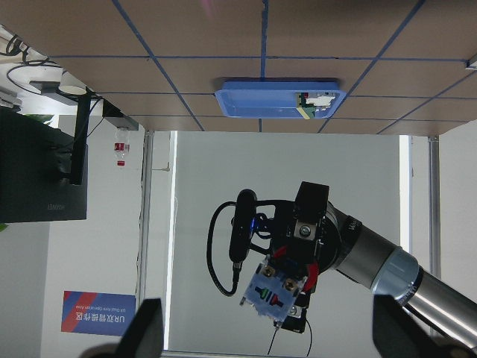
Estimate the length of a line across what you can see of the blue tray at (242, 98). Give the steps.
Real size ≈ 33.5 cm
Edge pixels: (217, 99), (342, 100)
Size in pixels = √((342 − 217)² + (100 − 99)²) = 125 px
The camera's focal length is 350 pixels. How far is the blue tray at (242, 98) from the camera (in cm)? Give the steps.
Depth = focal length × real size / size in pixels = 350 × 33.5 / 125 = 93.8 cm
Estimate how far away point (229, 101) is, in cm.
101.3
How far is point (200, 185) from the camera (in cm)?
256.7
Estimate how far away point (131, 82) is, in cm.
90.8
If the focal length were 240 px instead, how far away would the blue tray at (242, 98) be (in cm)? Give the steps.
Depth = focal length × real size / size in pixels = 240 × 33.5 / 125 = 64.3 cm
